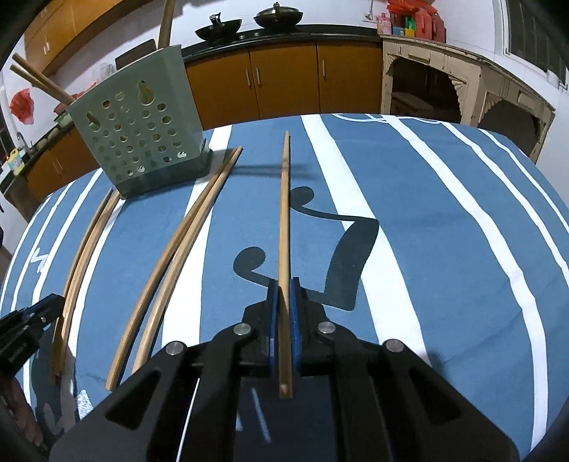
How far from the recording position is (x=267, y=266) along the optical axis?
0.473ft

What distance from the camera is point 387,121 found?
0.281m

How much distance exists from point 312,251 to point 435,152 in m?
0.221

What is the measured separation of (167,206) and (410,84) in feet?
4.990

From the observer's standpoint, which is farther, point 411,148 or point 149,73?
point 411,148

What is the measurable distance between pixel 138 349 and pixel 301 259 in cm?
12.9

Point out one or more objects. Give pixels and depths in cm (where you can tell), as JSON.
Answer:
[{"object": "wooden cabinet", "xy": [455, 82]}, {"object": "single chopstick", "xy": [283, 213], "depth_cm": 17.1}, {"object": "table", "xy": [445, 231], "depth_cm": 14.5}]

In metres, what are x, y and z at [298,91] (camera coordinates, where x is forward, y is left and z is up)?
(1.125, -0.084, 0.833)

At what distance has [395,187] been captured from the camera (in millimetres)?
183

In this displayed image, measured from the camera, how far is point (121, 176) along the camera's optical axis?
19.9 cm

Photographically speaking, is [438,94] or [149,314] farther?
[438,94]

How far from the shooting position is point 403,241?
5.69 inches

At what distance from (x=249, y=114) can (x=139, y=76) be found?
1.249 metres

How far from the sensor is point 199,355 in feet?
0.208

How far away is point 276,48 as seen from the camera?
0.901 metres

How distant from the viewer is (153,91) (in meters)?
0.138

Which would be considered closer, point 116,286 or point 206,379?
point 206,379

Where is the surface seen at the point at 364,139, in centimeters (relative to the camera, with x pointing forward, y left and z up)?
(24.3, -10.0, 11.3)
